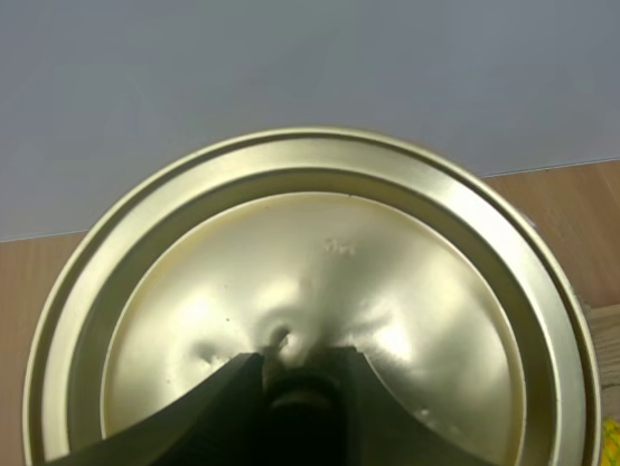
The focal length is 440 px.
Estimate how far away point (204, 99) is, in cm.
26.1
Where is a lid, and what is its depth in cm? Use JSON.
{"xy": [299, 242], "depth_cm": 13.9}
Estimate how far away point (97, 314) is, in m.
0.135
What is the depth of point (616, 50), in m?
0.304
